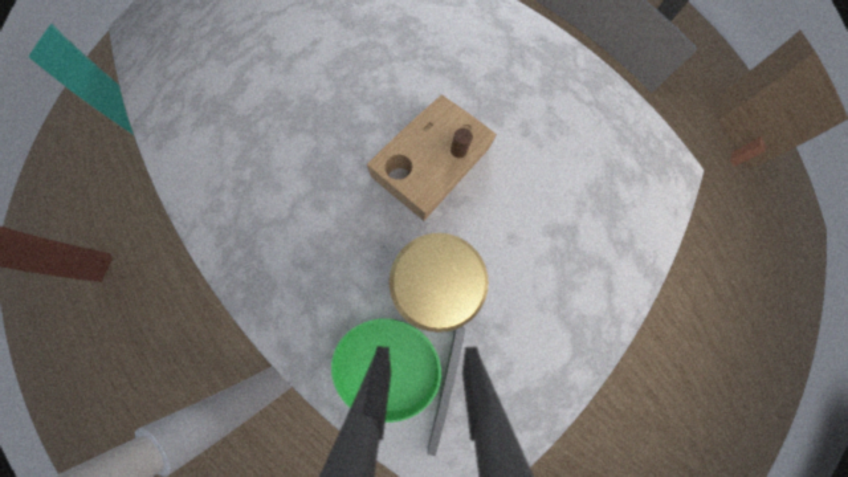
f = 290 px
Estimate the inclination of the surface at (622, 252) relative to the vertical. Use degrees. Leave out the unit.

90

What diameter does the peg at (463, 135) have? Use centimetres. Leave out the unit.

1.9

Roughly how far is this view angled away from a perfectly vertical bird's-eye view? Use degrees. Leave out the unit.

11

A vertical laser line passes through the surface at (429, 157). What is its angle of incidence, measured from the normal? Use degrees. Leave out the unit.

0

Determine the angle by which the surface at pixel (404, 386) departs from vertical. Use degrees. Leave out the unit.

90

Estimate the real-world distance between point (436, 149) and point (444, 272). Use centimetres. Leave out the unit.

15.4

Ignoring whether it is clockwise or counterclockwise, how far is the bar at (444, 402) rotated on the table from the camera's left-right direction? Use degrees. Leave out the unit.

79

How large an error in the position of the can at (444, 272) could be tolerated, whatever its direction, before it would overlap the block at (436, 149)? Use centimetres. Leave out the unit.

3.4

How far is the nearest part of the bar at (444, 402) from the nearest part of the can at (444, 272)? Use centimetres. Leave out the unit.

1.5

